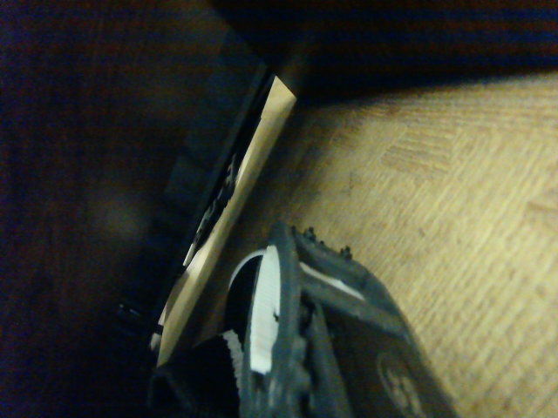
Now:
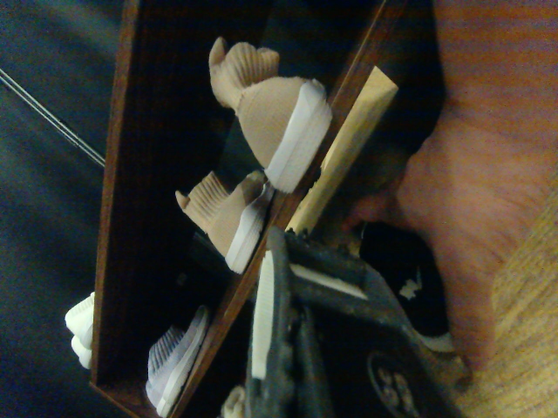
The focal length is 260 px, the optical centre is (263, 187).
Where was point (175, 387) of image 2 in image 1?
out of view
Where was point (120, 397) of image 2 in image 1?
out of view
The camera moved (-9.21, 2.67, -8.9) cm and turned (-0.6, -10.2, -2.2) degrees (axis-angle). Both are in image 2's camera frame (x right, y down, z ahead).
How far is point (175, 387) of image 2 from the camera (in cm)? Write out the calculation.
Match in image 1: out of view, so can't triangulate
Depth by eye ~ 29.6 cm
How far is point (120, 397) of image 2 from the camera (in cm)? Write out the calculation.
Match in image 1: out of view, so can't triangulate
Depth by eye ~ 33.4 cm
